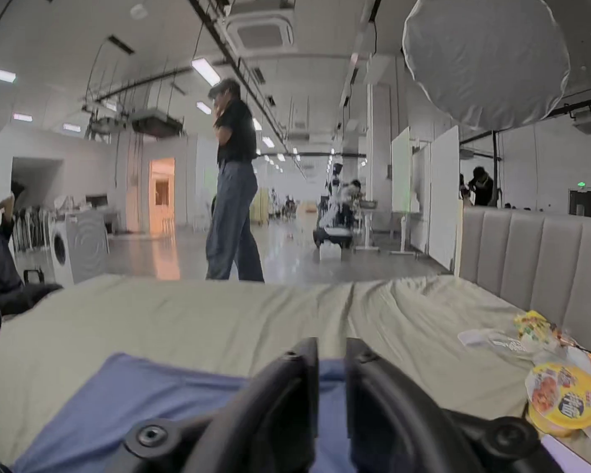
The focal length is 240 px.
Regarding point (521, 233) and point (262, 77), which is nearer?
point (521, 233)

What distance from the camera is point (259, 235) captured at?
18.690 ft

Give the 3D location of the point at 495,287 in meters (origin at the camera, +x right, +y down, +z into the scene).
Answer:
(0.765, 0.201, 0.682)

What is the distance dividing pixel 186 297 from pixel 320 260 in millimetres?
2712

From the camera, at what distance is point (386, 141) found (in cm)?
552.3

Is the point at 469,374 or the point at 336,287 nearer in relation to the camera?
the point at 469,374

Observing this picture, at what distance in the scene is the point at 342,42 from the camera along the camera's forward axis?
14.673ft

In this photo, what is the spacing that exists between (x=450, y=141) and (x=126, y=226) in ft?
26.76

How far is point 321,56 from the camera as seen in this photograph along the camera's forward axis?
516.9 centimetres

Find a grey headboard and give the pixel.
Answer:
(583, 265)

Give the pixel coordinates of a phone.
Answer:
(569, 471)

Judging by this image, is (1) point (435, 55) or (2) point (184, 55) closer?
(1) point (435, 55)

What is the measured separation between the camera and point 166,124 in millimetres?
5973

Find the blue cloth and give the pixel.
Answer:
(149, 406)

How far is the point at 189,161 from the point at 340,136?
16.237ft

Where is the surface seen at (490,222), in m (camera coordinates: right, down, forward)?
(0.766, -0.060, 0.723)

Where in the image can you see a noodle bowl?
(566,401)

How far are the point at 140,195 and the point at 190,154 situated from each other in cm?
216.6

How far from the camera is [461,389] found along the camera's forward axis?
320 millimetres

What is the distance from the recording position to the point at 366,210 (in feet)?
13.19

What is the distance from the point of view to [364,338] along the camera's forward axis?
0.57 metres
